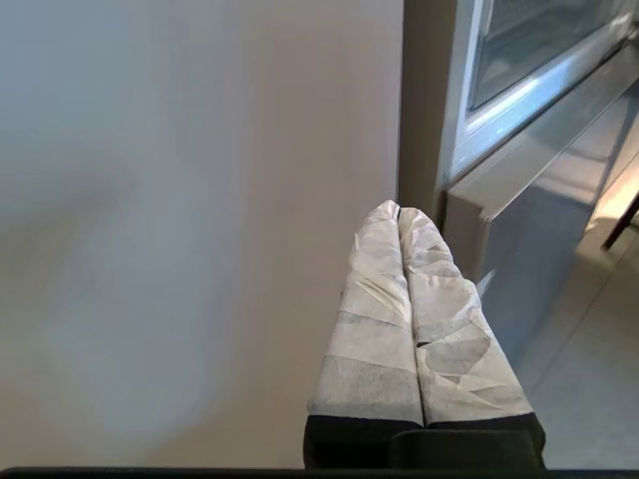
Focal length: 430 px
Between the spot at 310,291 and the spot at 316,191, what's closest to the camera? The nearer one is the spot at 316,191.
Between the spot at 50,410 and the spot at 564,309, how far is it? Looks like 129.8 cm.
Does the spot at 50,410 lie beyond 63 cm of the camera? No
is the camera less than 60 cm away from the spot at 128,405 Yes
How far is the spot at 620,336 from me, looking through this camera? It's 113.8 cm away.
